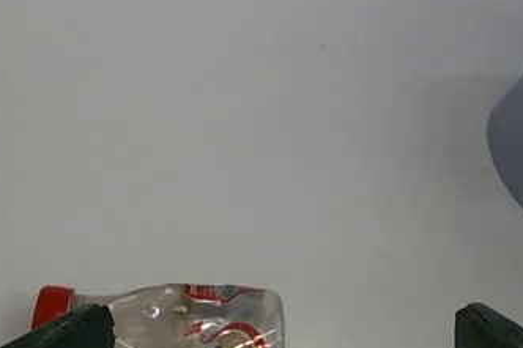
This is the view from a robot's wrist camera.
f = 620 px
Please report the distance between the fingertips and the bottle at (175, 331).
[a] 228 millimeters
[b] 107 millimeters
a
